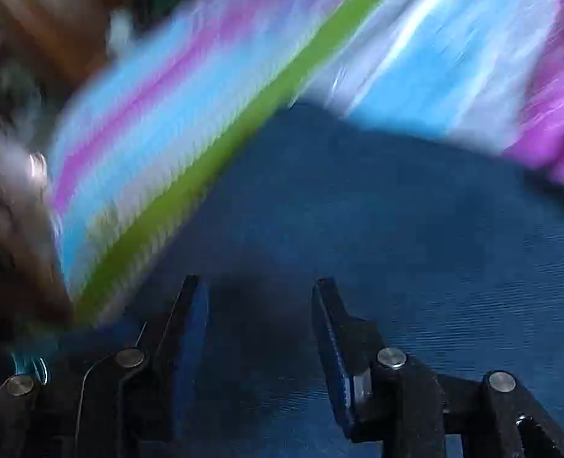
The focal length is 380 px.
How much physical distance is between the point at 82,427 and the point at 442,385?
7.9cm

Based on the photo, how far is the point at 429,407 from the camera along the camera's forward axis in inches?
2.63

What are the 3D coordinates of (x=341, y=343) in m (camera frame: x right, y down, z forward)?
(0.015, 0.029, 0.091)

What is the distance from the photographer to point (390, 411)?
0.07 metres

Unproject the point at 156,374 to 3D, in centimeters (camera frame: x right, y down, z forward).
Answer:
(-2.9, 3.5, 7.9)

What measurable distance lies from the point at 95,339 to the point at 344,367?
0.18 m

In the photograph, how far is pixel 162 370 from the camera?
0.08 metres

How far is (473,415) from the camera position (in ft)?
0.24

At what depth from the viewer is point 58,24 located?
106.9 cm

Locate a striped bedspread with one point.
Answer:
(381, 29)

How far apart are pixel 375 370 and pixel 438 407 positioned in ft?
0.06

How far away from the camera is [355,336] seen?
0.09m

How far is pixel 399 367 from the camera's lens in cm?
8.0

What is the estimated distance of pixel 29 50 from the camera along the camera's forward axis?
1061mm

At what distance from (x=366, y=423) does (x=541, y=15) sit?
1.161ft
